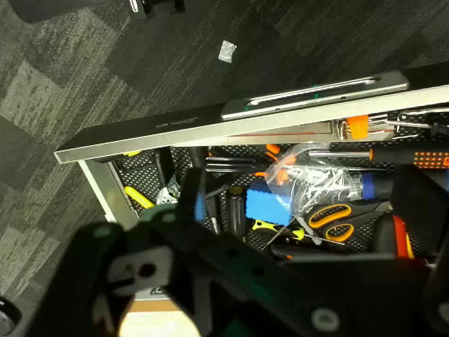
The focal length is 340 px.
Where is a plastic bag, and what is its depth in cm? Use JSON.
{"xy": [310, 179], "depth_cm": 46.0}
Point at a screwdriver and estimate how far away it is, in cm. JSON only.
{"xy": [428, 155], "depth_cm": 40.5}
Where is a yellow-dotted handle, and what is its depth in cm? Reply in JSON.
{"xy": [133, 193], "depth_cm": 52.5}
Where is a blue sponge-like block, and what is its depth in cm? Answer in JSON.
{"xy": [266, 209], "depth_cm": 47.8}
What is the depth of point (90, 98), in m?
1.290
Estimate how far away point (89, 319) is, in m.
0.075
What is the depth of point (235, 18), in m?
1.084
